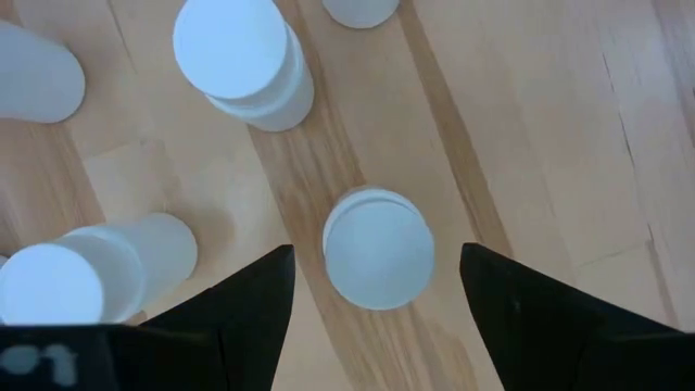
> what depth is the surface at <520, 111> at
Around 17.7 cm.
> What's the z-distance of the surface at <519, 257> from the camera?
Around 18.3 cm.
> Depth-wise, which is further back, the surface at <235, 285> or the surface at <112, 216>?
The surface at <112, 216>.
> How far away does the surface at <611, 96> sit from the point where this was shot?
Around 17.7 cm.
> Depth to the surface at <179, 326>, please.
Around 5.8 cm.
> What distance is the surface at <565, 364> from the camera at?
Around 6.2 cm.
